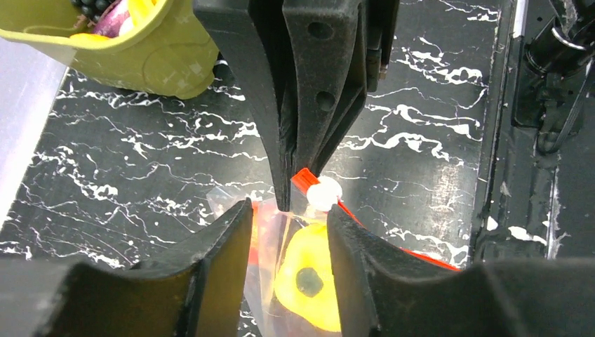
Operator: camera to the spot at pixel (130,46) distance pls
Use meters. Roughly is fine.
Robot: ~0.33 meters.
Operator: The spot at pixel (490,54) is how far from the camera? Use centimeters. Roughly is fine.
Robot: ~40 centimeters.
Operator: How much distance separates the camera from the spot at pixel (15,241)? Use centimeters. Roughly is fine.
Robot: ~49 centimeters.
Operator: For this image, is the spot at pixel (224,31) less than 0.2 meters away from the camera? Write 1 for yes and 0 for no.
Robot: 1
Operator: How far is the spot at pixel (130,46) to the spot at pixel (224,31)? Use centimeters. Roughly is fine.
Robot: ~29 centimeters.
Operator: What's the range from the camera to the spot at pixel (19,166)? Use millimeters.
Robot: ~528 millimeters.
